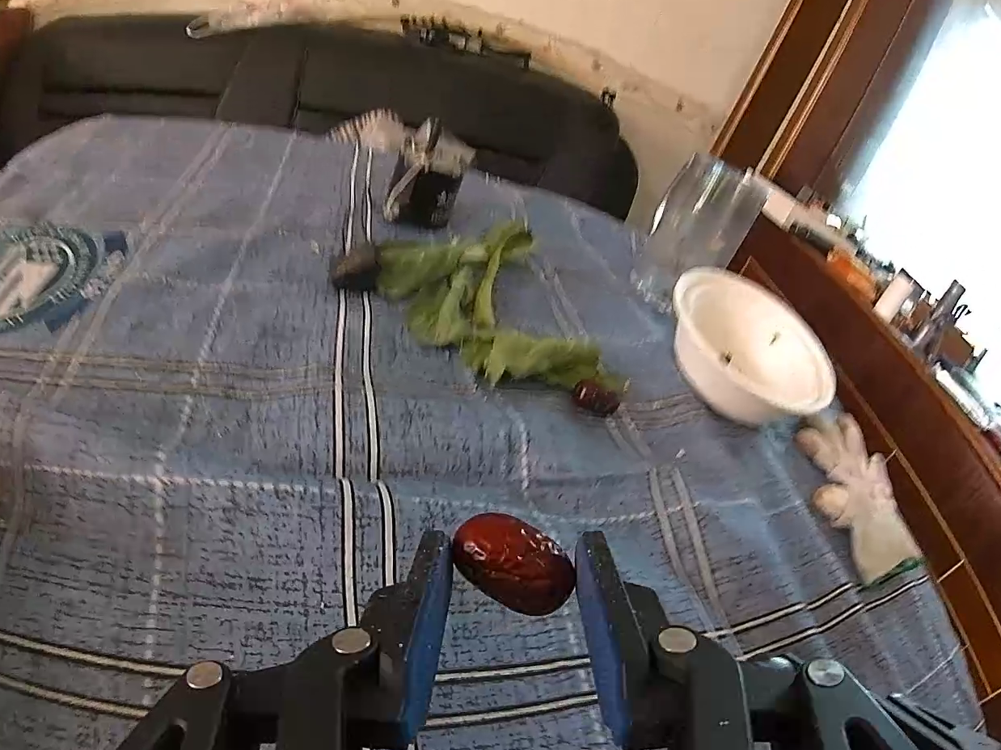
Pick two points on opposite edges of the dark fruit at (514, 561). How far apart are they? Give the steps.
Physical size ≈ 2.0 cm
Opposite edges: (492, 598), (535, 528)
Size in pixels = sqrt((535 - 492)^2 + (598 - 528)^2) = 82 px
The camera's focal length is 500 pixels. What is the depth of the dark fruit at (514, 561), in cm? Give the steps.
Distance = focal length * physical size / size in pixels = 500 * 2.0 / 82 = 12.2 cm
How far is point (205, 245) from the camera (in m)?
0.27
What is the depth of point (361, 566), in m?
0.17
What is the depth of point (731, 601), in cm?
21.9
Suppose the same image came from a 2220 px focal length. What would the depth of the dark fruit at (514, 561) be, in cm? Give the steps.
Distance = focal length * physical size / size in pixels = 2220 * 2.0 / 82 = 54.1 cm
